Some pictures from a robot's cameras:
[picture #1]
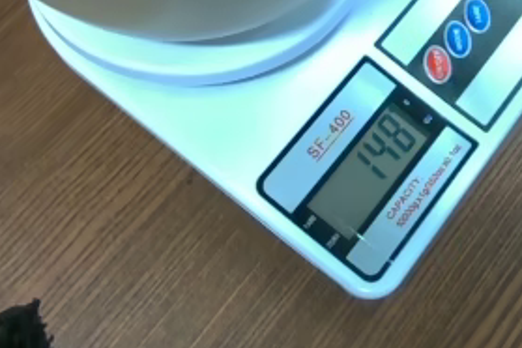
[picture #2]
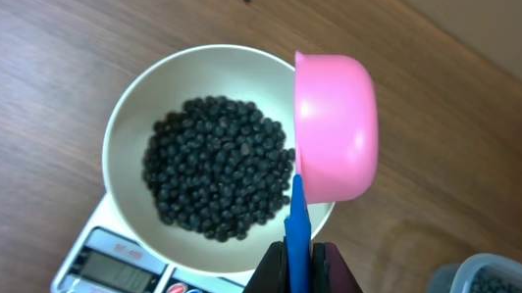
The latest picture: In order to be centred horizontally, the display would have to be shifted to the right.
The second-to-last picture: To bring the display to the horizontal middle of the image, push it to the left.
